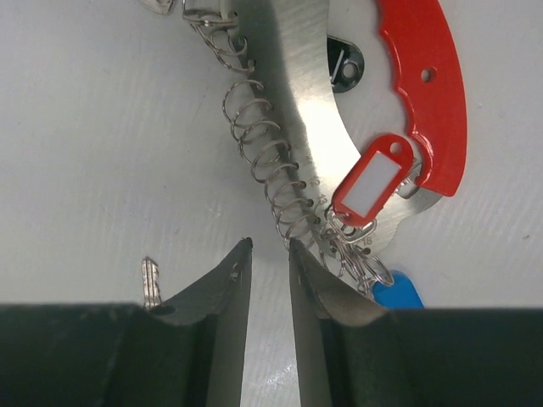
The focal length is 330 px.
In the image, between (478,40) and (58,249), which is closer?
(478,40)

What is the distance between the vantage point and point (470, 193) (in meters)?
0.166

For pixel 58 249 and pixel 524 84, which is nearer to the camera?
pixel 524 84

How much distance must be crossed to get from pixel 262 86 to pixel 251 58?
0.013 m

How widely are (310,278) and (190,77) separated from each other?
110 mm

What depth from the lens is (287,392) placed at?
0.199m

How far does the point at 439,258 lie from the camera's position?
176 mm

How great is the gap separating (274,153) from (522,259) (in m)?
0.144

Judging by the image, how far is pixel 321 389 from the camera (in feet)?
0.224

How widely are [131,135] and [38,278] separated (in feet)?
0.323

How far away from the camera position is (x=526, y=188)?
0.165 m

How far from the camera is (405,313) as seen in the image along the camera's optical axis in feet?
0.110

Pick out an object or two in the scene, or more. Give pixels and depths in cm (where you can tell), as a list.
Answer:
- curved red tag [429,93]: 15.0 cm
- keyring [305,110]

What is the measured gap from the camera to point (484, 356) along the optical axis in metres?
0.030

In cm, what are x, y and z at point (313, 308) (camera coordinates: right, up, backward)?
(1.0, -2.4, -7.8)

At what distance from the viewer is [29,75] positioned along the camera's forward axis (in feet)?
0.505

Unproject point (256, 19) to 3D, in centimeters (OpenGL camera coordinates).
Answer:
(-0.7, 8.3, -14.6)
